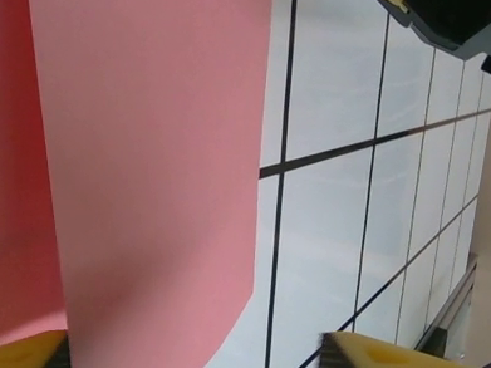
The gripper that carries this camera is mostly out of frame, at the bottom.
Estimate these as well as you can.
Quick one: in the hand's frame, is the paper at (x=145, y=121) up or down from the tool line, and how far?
The up/down offset of the paper at (x=145, y=121) from the tool axis, in gripper coordinates, is 2.9 centimetres up.

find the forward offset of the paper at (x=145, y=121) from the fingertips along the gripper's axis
To be level with the paper at (x=145, y=121), the gripper must still advance 4.7 centimetres.

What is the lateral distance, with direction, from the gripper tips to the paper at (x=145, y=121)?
Centering the tool tip on the paper at (x=145, y=121) calls for a sideways translation of 1.4 centimetres left.

